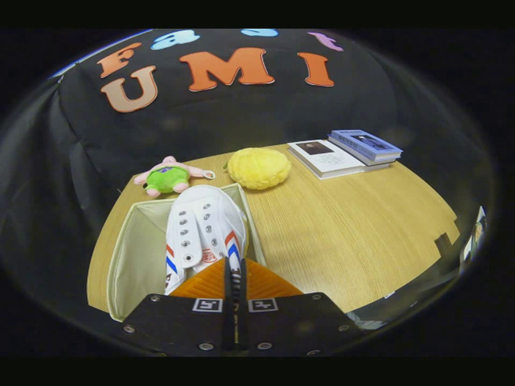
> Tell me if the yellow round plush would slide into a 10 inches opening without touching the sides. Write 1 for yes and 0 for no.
1
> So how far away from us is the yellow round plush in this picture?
15.9 inches, roughly.
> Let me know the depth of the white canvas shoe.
It's roughly 6.1 inches from the lens.
